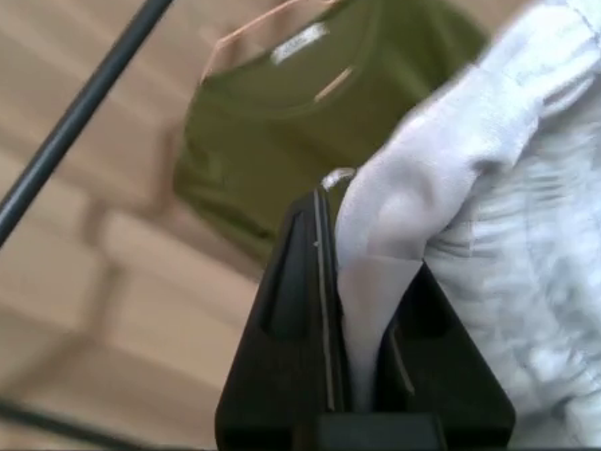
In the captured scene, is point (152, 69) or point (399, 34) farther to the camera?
point (152, 69)

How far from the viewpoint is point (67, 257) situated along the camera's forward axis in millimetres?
591

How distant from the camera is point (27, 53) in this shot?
21.78 inches

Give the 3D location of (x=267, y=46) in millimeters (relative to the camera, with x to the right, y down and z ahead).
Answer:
(-39, -218, 533)

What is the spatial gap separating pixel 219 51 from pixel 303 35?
0.11m

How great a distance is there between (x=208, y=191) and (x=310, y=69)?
0.768 ft

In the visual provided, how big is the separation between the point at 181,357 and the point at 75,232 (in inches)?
11.85

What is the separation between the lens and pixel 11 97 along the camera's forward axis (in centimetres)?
55.6

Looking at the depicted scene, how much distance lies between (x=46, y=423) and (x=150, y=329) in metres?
0.28

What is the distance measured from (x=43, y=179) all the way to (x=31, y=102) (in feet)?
0.69

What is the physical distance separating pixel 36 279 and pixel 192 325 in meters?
0.24

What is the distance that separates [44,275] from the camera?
0.59 meters

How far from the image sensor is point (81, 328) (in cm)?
65.5

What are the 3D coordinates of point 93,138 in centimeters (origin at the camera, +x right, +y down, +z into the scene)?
(-28.6, -12.0, 61.0)

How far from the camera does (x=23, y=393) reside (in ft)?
1.86

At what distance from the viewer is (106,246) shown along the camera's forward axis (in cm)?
57.8

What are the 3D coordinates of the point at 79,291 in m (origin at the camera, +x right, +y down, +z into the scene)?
(-0.316, 0.096, 0.634)

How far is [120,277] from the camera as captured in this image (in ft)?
2.12

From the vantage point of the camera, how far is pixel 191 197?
0.66m
